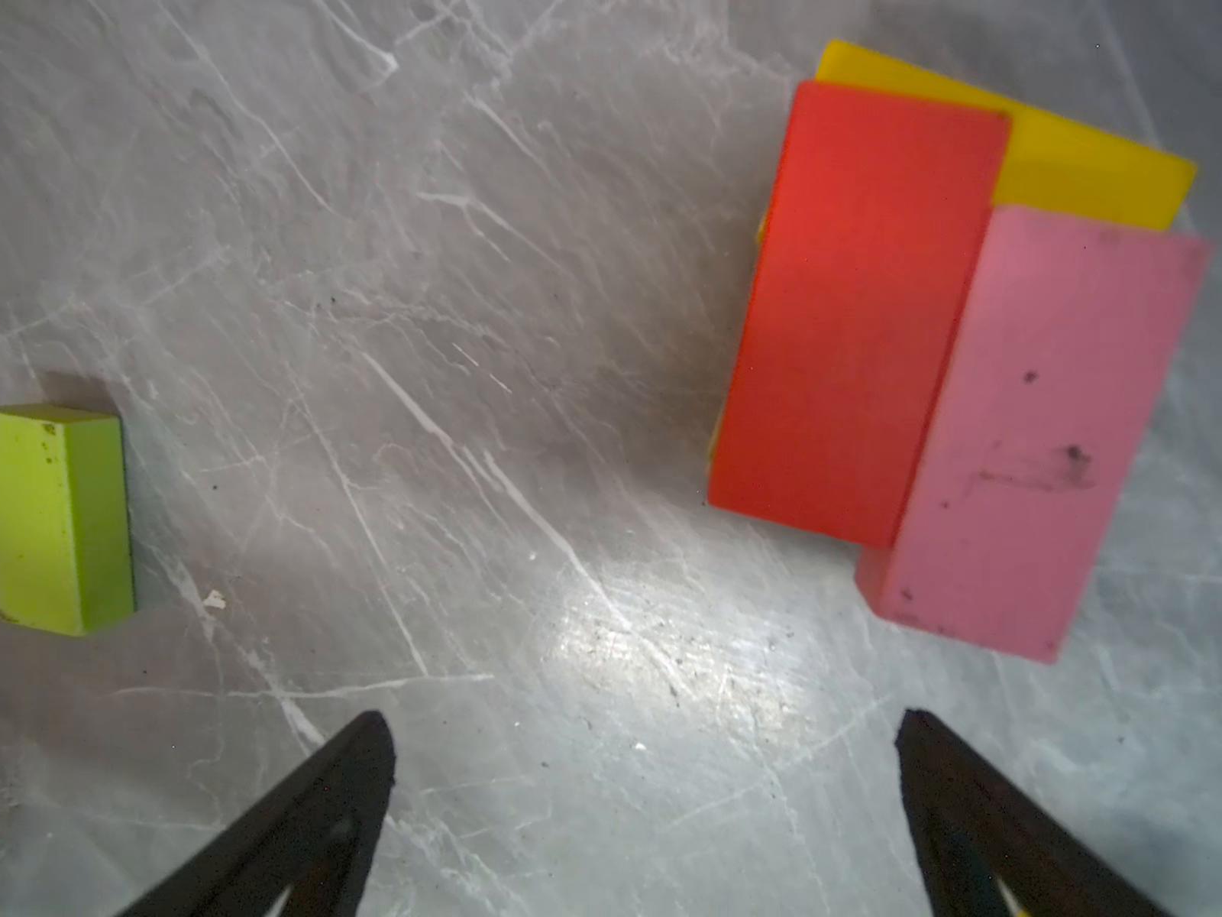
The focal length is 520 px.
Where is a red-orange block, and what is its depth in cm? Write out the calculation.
Position in the image: (853, 316)
Endpoints: (752, 287), (955, 335)
Apparent span = √((955 - 752)² + (335 - 287)²) = 209 px
True span ≈ 3.0 cm
Depth = focal length · true span / apparent span = 520 · 3.0 / 209 = 7.5 cm
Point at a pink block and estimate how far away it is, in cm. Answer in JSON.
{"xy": [1039, 429], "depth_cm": 7.4}
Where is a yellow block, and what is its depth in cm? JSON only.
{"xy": [1075, 175], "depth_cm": 8.1}
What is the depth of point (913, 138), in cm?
7.1
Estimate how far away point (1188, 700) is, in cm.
12.0
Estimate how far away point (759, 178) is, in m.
0.116
